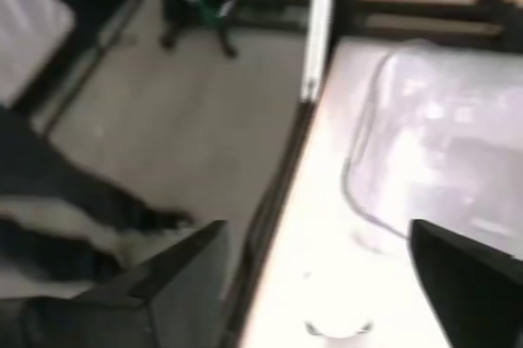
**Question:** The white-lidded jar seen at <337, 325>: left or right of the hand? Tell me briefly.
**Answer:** Going by the photo, right.

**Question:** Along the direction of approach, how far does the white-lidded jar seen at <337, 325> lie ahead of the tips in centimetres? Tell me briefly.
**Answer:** Roughly 12.6 centimetres.

